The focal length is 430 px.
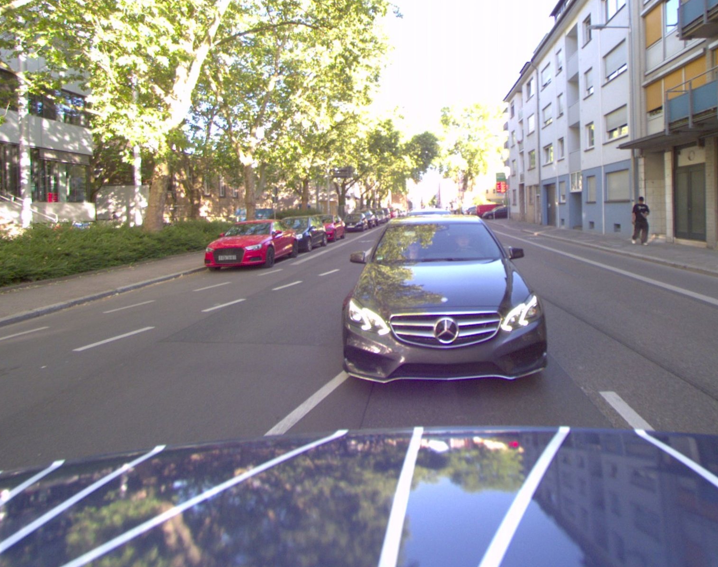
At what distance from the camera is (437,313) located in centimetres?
358

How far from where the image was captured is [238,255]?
12.5 metres

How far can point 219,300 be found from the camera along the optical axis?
364 inches

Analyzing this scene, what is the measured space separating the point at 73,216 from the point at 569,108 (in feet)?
101

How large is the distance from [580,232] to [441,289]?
2168 cm

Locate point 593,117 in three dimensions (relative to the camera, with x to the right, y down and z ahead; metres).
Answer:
(11.92, -8.27, 19.34)

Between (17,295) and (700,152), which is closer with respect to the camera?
(17,295)

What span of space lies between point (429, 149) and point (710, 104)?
3820 cm

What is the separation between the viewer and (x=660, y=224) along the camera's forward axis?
15155 millimetres

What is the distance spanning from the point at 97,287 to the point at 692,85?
52.2ft

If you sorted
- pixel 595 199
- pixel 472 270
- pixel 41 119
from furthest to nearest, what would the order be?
pixel 41 119
pixel 595 199
pixel 472 270

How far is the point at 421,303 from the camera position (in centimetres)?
372

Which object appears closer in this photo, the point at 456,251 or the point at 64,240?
the point at 456,251

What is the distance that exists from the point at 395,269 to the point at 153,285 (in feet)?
26.1

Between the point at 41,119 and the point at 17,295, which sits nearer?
the point at 17,295

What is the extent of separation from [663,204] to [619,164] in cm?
302

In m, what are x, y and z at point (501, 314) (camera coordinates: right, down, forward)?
(1.20, 0.25, 3.50)

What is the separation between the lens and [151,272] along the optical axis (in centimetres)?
1360

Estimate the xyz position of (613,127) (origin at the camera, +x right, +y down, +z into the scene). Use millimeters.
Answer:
(11698, -7009, 17428)

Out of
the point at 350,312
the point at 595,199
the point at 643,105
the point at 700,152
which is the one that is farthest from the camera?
the point at 595,199

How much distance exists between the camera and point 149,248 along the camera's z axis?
1455cm

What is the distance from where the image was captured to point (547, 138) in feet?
90.6

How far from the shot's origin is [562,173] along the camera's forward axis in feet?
82.2
